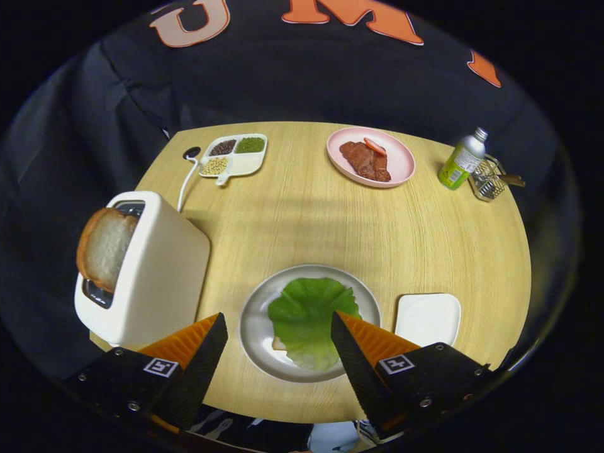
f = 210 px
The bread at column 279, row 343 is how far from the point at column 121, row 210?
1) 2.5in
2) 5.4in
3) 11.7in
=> 3)
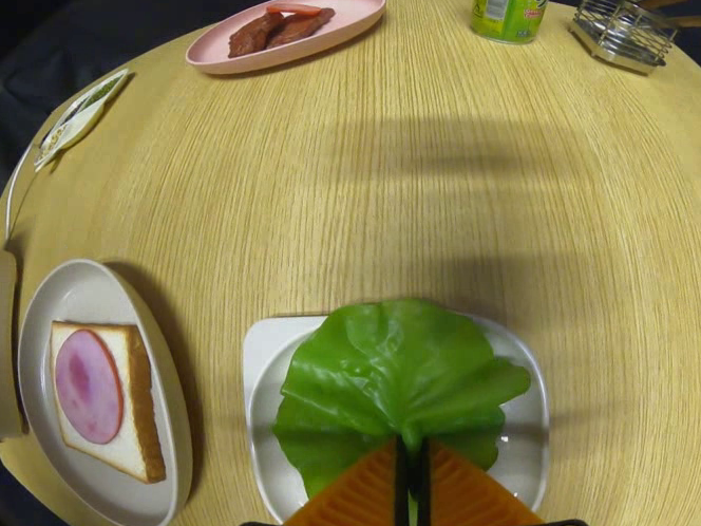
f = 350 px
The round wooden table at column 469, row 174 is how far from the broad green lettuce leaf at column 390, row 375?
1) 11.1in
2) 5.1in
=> 2)
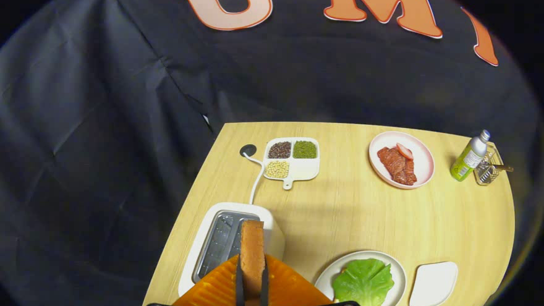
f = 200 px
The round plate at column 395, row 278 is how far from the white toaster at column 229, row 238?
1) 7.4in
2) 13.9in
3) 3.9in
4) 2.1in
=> 2)
